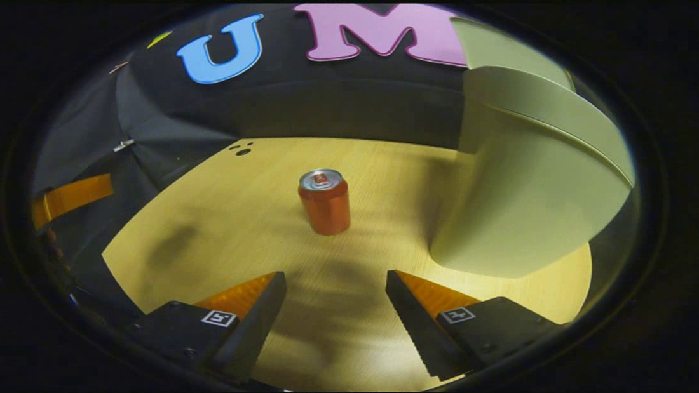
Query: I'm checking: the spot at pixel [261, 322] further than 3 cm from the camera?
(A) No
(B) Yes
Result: B
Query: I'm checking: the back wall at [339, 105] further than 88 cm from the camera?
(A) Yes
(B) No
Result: B
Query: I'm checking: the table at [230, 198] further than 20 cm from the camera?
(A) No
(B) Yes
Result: B
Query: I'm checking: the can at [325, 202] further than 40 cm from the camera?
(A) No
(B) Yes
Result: A
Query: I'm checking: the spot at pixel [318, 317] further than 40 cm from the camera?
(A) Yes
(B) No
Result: B
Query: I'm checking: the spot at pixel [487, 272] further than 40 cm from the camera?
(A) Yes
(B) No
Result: B
